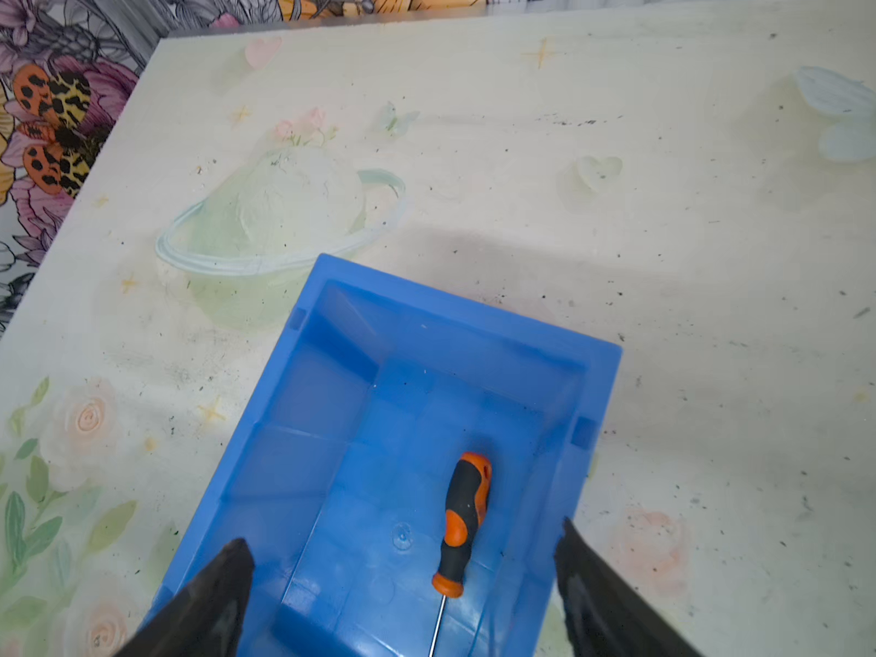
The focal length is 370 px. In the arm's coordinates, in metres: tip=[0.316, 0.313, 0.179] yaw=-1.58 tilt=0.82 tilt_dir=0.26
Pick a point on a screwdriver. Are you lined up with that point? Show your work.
Screwdriver: at (471, 477)
Where the gripper would land if it went straight down: (465, 507)
Error right in the picture: about 0.004 m
Error up in the picture: about 0.016 m
Picture right, in the arm's axes = (cos(yaw), sin(yaw)) = (cos(-1.58), sin(-1.58)) = (-0.009, -1.000)
Picture up, in the arm's axes = (-sin(yaw), cos(yaw)) = (1.000, -0.009)
Move = error right * picture right + error up * picture up = 0.004 * (-0.009, -1.000) + 0.016 * (1.000, -0.009) = (0.016, -0.004) m
New position = tip + move = (0.316, 0.313) + (0.016, -0.004) = (0.332, 0.309) m
Length of the move = sqrt(0.016^2 + (-0.004)^2) = 0.016 m
Lined up (within 0.02 m)? 0.016 < 0.02, so yes
